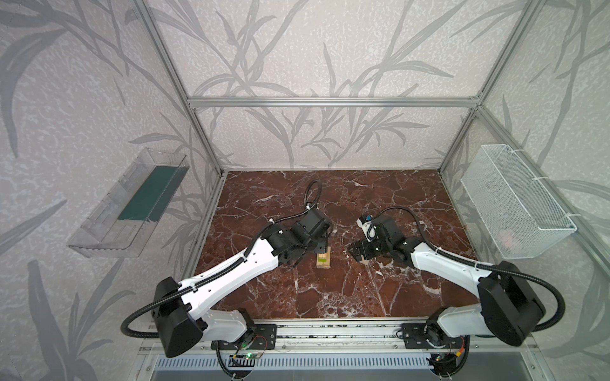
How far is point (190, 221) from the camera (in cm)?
102.8
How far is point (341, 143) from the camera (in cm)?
116.6
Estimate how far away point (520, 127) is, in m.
0.802
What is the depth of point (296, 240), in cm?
51.9
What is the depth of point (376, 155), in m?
1.223
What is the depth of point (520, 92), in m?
0.806
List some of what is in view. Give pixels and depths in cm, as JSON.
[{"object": "plain wooden block", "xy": [320, 264], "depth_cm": 88.4}, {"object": "white wire mesh basket", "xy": [520, 216], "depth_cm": 64.8}]
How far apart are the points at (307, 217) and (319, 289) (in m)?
0.412
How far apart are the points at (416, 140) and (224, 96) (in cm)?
90.2
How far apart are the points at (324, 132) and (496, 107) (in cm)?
69.6
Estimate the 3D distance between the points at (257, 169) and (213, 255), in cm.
51.0
